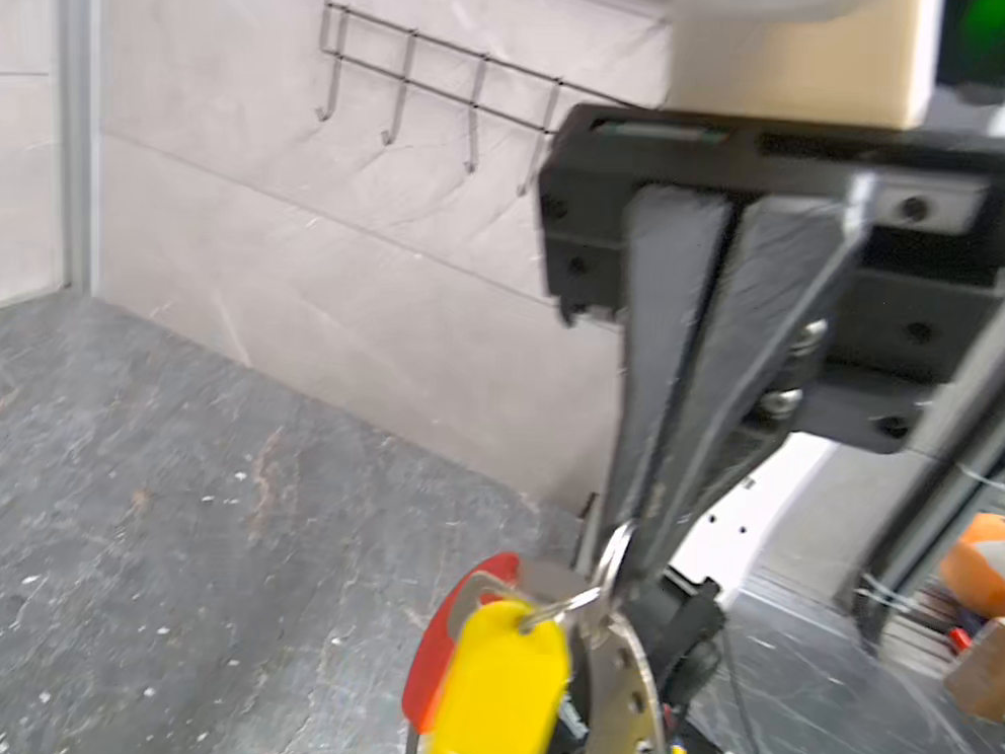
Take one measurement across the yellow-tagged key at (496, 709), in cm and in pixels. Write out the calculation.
Real size ~ 2.3 cm
Opposite edges: (442, 691), (550, 728)
Size in the image = sqrt((550 - 442)**2 + (728 - 691)**2) = 114 px
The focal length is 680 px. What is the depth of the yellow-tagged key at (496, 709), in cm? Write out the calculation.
Distance = focal length * real size / size in the image = 680 * 2.3 / 114 = 13.7 cm
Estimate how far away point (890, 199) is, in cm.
14.3
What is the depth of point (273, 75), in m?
0.74
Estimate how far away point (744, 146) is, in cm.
14.9
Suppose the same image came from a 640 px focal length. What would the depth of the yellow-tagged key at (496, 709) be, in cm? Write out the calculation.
Distance = focal length * real size / size in the image = 640 * 2.3 / 114 = 12.9 cm
